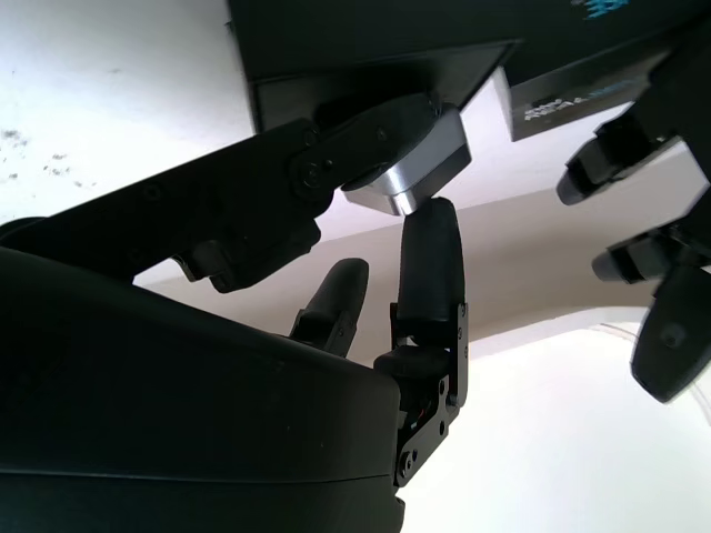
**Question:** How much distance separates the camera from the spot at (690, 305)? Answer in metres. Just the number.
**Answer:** 0.150

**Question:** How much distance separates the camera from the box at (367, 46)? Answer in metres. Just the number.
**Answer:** 0.128

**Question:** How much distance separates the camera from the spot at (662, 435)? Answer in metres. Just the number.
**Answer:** 1.124

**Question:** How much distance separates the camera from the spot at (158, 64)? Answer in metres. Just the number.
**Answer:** 0.165

